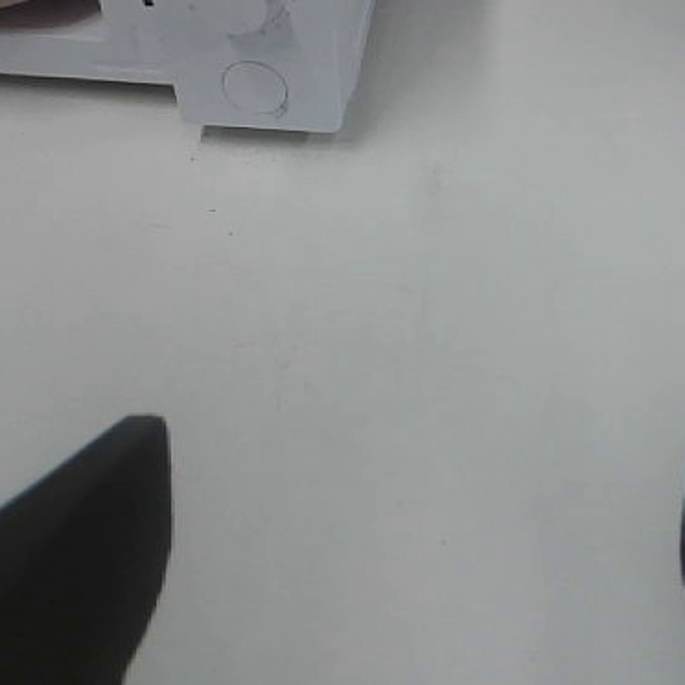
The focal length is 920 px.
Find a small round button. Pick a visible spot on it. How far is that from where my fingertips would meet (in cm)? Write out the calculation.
Where the fingertips would meet: pixel (439, 486), depth: about 12.0 cm
Small round button: pixel (255, 87), depth: about 49.5 cm
Forward = object depth - fingertip depth = 49.5 - 12.0 = 37.5 cm
Right of the fingertips: about -9.9 cm
Down from the fingertips: about -11.7 cm
Straight-line distance = sqrt(forward^2 + right^2 + down^2) = sqrt(37.5^2 + (-9.9)^2 + (-11.7)^2) = 40.5 cm
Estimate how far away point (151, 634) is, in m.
0.35
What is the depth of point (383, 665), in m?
0.34
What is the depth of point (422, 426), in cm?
40.6
